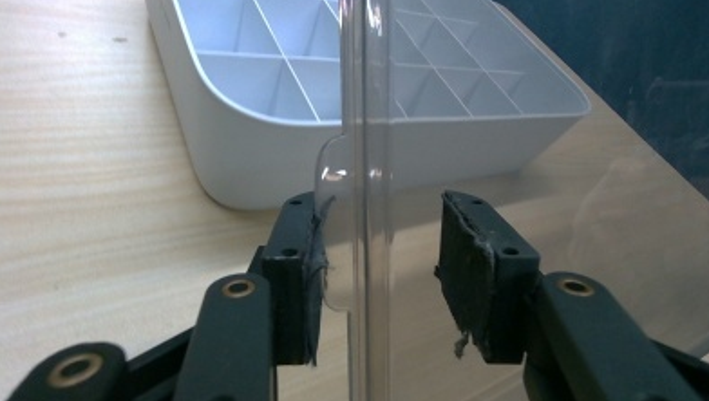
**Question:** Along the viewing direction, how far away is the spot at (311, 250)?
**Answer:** About 8.3cm from the camera.

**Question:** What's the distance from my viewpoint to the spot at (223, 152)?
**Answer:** The depth is 19.1cm.

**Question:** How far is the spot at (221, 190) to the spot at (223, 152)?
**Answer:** Just about 3.1cm.

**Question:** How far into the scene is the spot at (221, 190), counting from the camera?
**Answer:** About 21.5cm.

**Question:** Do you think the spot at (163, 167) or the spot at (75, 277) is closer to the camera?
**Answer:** It looks like the spot at (75, 277) is nearer.

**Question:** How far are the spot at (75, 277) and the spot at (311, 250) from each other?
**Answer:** 14.7cm

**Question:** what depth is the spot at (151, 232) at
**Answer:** It's roughly 19.9cm from the lens.

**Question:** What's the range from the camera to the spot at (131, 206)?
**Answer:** It's roughly 20.3cm from the lens.

